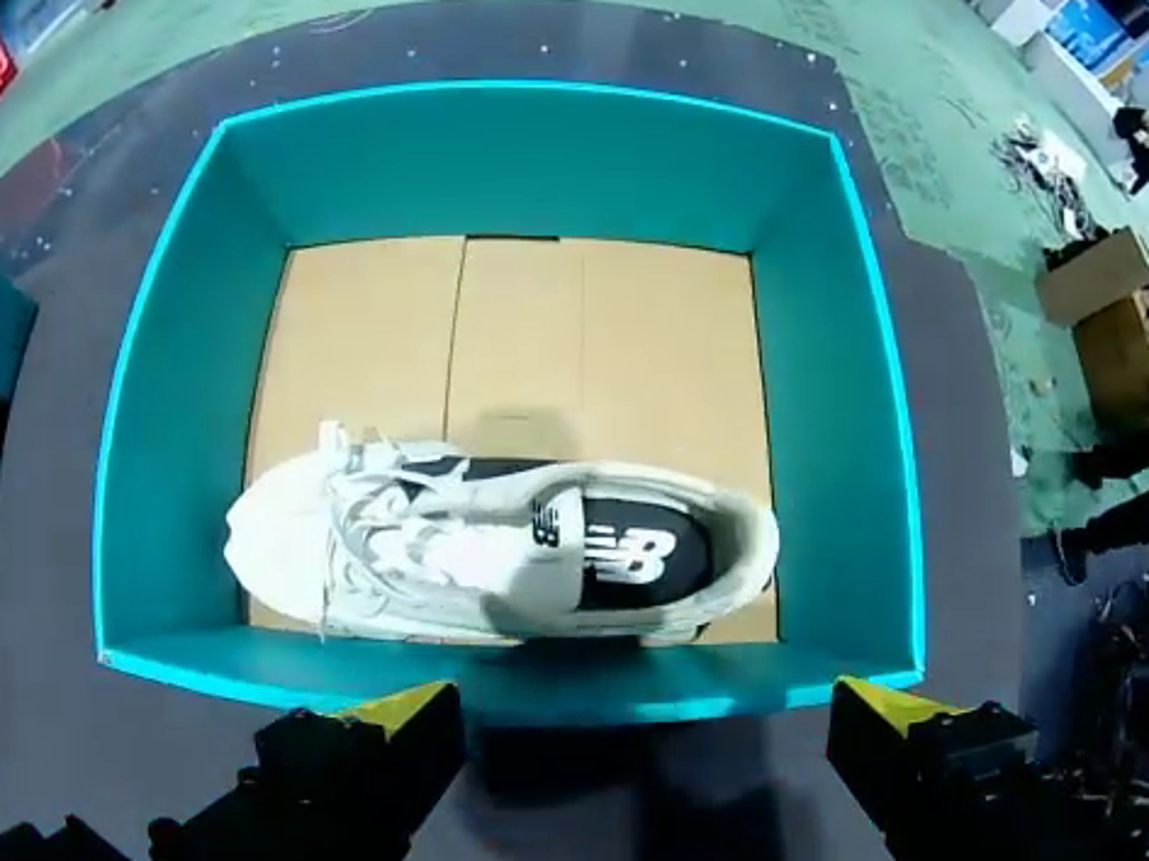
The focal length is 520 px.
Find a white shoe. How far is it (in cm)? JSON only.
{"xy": [505, 553], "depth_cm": 21.0}
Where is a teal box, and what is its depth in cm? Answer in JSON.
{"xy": [514, 152], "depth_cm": 24.3}
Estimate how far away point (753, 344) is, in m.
0.348
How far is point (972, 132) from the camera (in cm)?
174.1
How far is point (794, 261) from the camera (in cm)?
29.0
